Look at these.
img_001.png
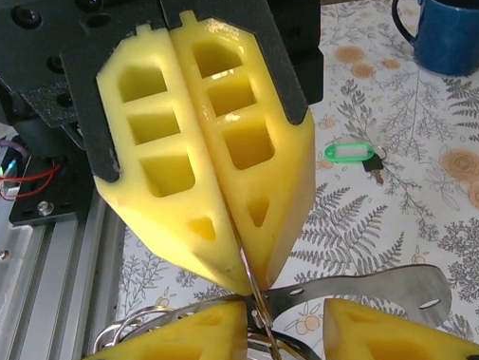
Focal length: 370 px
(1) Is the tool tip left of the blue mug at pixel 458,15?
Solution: yes
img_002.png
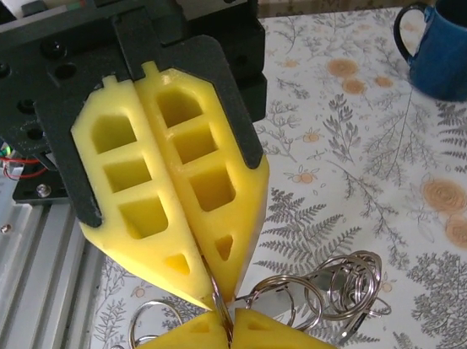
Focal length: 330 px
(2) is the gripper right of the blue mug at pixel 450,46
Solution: no
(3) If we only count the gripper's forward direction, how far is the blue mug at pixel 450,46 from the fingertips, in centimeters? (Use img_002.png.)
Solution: 29.8 centimeters along the approach axis.
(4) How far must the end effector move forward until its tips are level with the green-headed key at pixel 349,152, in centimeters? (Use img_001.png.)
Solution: 27.3 centimeters more.
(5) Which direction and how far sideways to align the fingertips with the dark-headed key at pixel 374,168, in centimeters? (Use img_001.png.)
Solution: Just about 9.1 centimeters right.
